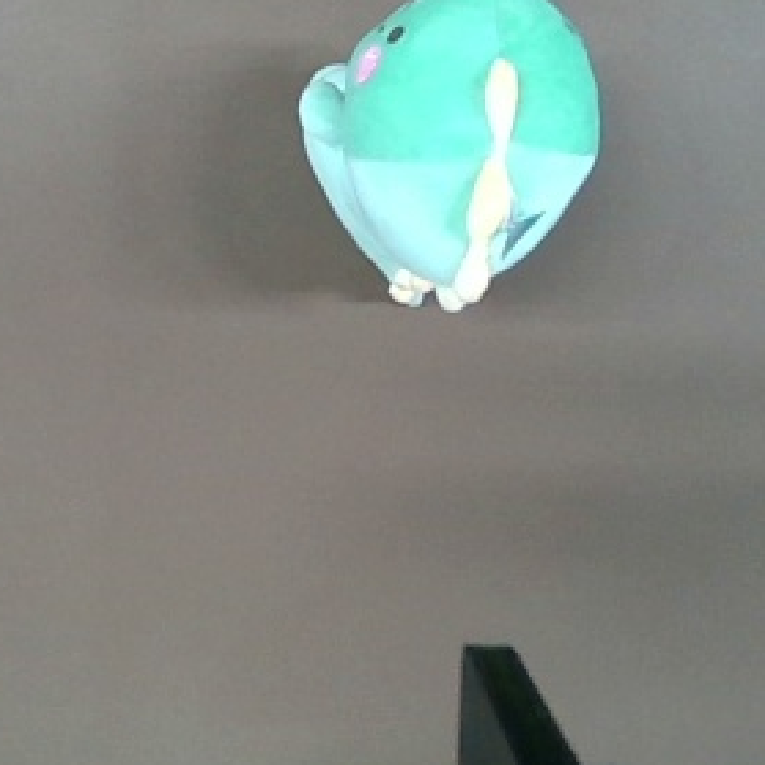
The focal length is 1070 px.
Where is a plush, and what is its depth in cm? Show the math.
Location: (451, 135)
Edge pixels: (374, 27), (543, 236)
Size in pixels = sqrt((543 - 374)^2 + (236 - 27)^2) = 269 px
Real size ≈ 10.8 cm
Distance from the camera = focal length * real size / size in pixels = 1070 * 10.8 / 269 = 43.0 cm
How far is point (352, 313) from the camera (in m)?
0.59
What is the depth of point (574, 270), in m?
0.59
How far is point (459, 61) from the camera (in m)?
0.40
